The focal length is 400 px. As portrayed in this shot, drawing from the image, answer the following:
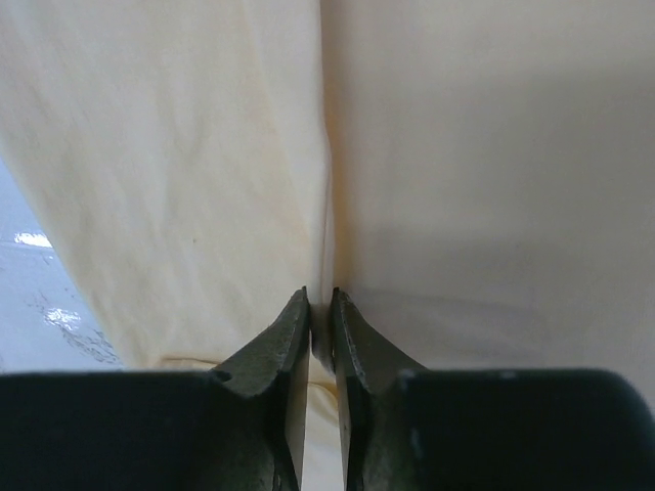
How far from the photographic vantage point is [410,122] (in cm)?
12.3

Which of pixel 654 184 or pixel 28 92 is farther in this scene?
pixel 28 92

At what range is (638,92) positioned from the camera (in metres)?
0.107

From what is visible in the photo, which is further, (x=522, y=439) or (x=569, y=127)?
(x=569, y=127)

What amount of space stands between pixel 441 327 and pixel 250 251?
0.076 meters

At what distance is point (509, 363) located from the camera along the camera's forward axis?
14.2 centimetres

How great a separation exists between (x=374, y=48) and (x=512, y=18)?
0.123 ft

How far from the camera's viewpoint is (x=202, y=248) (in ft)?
0.542

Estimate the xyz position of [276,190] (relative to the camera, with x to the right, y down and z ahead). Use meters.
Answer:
(-0.017, -0.019, 0.139)

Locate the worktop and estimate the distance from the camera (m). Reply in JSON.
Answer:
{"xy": [36, 266], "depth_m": 0.197}

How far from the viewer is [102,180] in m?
0.162

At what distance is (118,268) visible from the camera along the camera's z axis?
0.183 m

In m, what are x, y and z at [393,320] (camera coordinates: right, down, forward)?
(0.025, 0.027, 0.147)

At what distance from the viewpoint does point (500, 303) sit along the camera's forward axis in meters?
0.132

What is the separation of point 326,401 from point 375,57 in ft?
0.465

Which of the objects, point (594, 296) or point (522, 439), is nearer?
point (522, 439)

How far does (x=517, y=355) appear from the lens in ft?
0.457

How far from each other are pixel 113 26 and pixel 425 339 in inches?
6.04
